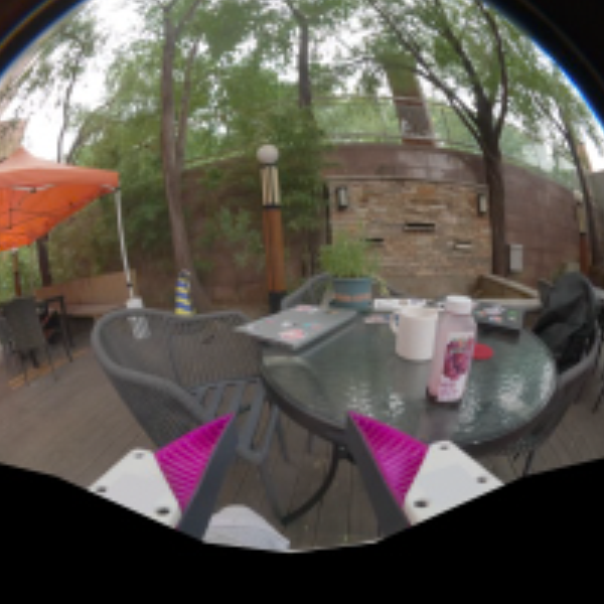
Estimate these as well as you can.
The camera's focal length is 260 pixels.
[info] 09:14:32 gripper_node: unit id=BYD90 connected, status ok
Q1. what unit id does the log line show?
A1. the unit id in the log is BYD90.

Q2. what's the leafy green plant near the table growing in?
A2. a blue-green pot

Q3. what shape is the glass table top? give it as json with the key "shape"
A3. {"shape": "round"}

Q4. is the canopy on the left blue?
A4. no, it's orange

Q5. Please report how much more distance separates the camera from the brick wall at (412, 218) than from the white cup at (415, 330).
A5. About 8.9 ft.

